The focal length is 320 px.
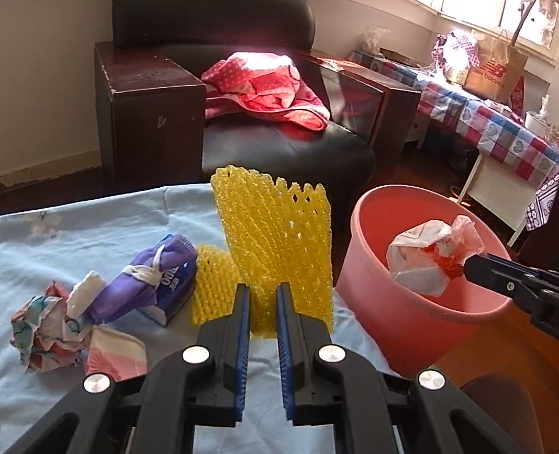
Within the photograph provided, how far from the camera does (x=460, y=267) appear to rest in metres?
0.199

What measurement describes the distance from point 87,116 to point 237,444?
1261mm

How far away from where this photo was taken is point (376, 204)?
40.8 cm

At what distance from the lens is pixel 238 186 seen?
0.142 metres

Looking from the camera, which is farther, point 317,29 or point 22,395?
point 317,29

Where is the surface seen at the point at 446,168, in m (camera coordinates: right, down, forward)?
(1.076, -0.361, 1.852)

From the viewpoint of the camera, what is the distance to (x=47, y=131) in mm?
973

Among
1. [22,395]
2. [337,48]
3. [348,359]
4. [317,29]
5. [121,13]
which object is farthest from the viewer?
[337,48]

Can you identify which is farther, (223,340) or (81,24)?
(81,24)

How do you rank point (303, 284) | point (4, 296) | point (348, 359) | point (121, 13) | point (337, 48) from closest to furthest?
point (348, 359), point (303, 284), point (4, 296), point (121, 13), point (337, 48)

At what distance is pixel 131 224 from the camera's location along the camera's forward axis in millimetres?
326

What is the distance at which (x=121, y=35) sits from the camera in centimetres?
79.2

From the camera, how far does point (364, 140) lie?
3.146 feet

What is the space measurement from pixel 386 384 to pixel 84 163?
4.581 ft

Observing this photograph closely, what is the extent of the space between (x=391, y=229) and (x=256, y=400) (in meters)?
0.313

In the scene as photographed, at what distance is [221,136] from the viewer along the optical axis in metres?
0.795

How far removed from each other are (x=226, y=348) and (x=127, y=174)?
0.573 m

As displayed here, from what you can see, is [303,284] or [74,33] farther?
[74,33]

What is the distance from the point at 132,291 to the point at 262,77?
83.8 cm

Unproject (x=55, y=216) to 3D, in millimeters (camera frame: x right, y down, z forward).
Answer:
(-247, -9, 294)

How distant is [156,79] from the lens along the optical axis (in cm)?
55.0

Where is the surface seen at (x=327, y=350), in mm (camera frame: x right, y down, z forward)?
(13, 33, 81)

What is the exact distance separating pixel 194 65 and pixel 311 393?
3.404 feet
